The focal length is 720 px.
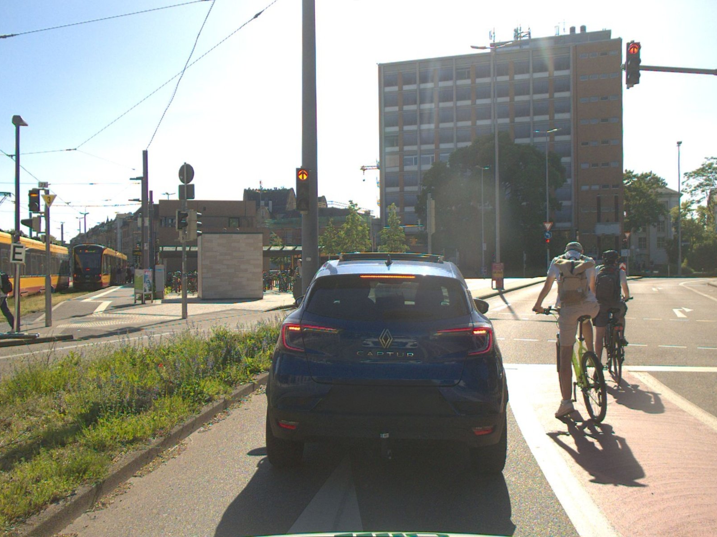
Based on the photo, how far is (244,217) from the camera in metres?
70.0

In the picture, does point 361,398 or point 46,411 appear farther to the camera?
point 46,411

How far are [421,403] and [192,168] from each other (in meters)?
18.6

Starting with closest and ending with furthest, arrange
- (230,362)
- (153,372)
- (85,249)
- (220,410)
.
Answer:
(220,410) < (153,372) < (230,362) < (85,249)

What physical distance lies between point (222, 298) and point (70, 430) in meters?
26.4

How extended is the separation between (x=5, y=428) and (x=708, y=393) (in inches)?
307

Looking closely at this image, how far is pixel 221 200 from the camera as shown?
6949 centimetres

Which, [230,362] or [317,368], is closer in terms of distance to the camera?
[317,368]

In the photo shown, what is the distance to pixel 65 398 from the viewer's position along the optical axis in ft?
24.0

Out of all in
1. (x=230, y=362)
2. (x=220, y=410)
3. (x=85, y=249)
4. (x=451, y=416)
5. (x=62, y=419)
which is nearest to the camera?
(x=451, y=416)

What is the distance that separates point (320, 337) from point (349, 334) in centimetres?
20

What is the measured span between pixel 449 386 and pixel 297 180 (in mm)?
9548

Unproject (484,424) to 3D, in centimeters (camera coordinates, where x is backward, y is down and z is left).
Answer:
(-491, 100, -85)

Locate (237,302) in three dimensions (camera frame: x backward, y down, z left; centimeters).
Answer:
(-2849, 129, 478)

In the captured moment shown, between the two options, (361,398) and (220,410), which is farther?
(220,410)

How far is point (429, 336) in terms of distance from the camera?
4.95m

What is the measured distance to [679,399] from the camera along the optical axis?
27.9 feet

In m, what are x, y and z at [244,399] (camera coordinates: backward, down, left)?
(-7.99, 1.38, 1.26)

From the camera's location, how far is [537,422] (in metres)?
7.25

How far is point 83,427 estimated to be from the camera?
612cm

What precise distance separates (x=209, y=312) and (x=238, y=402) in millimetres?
16862

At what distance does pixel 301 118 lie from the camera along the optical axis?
14.2 metres

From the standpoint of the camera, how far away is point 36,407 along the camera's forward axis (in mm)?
6691
